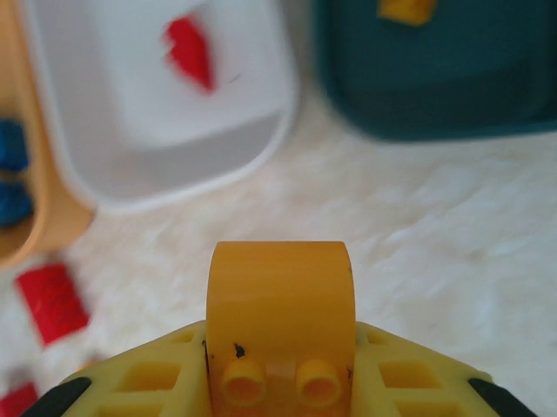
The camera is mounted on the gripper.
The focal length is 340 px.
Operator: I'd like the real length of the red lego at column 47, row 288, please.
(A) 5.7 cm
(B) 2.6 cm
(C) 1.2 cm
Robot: (A) 5.7 cm
